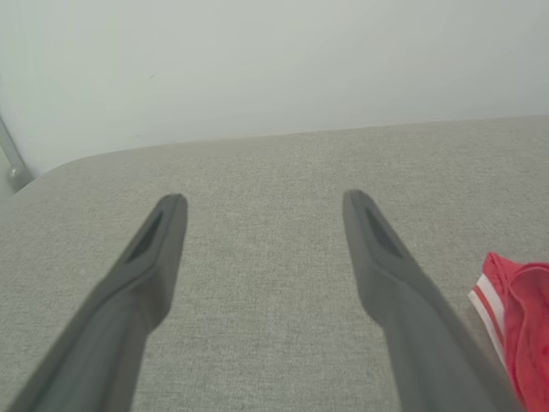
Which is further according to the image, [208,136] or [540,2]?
[208,136]

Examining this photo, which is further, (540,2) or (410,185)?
(540,2)

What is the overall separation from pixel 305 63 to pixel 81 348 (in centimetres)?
64.2

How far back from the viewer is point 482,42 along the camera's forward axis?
587mm

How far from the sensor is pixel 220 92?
27.64 inches

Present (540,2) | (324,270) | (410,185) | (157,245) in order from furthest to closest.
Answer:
(540,2), (410,185), (324,270), (157,245)

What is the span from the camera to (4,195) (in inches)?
32.52

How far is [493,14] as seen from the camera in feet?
1.845

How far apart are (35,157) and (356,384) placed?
2.884ft

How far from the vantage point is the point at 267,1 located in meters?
0.600

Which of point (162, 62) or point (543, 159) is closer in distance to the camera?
point (543, 159)

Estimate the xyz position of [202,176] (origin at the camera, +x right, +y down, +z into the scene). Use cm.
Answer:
(-7.7, -3.2, 42.5)

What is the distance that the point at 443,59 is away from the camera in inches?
24.00

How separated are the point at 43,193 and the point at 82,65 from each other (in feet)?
1.160

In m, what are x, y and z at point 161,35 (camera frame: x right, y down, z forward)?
(-0.194, -0.294, 0.658)

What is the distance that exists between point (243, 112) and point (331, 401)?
0.583 m

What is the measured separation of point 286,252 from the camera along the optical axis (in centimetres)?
30.0

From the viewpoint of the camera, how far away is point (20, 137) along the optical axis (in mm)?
832

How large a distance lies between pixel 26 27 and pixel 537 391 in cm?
86.0

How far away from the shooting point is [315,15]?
23.71 inches

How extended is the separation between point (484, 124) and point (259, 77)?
0.379 meters

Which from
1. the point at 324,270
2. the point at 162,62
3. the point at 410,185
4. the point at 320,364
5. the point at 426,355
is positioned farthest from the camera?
the point at 162,62

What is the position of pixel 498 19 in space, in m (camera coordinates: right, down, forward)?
(0.343, -0.284, 0.565)
